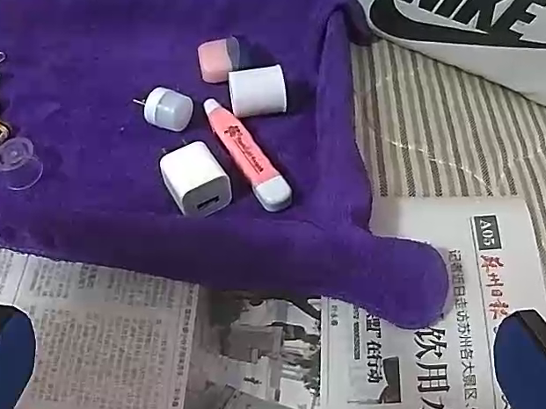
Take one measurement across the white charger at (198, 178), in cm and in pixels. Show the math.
Actual size ~ 2.9 cm
Edges: (171, 194), (222, 165)
Apparent size = sqrt((222 - 171)**2 + (194 - 165)**2) = 59 px
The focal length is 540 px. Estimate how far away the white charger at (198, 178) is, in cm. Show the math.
Distance = focal length * actual size / apparent size = 540 * 2.9 / 59 = 26.5 cm
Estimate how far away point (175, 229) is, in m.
0.240
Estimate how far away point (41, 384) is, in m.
0.225
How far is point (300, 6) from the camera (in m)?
0.366
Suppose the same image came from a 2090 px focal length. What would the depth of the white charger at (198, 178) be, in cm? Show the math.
Distance = focal length * actual size / apparent size = 2090 * 2.9 / 59 = 102.7 cm
